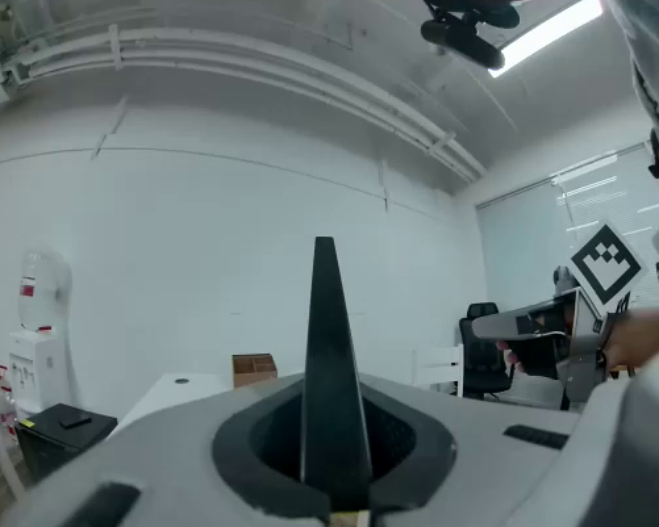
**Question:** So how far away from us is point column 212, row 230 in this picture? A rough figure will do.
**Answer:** 117 cm

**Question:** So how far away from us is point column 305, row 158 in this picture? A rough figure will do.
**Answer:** 162 cm

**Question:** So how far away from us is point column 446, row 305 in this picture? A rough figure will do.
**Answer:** 209 cm

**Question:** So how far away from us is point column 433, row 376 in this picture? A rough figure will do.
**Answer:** 112 cm

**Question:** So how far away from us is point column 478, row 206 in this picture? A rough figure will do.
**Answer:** 234 cm

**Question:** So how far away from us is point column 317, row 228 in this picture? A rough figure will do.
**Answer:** 152 cm

